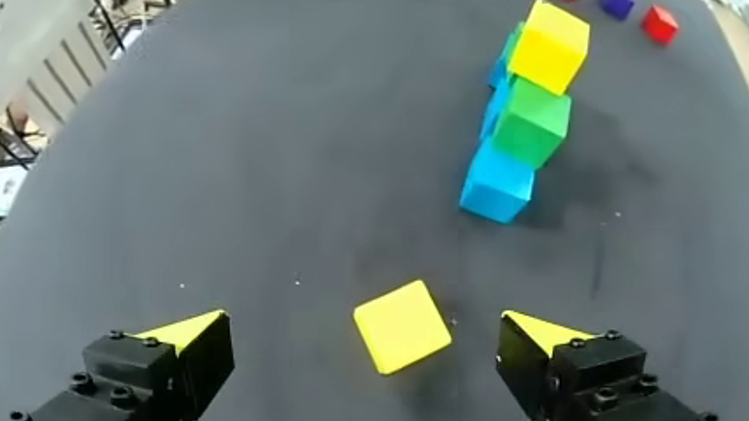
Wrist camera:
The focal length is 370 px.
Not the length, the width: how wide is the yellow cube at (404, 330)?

0.031 meters

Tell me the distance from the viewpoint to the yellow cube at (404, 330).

0.138 meters

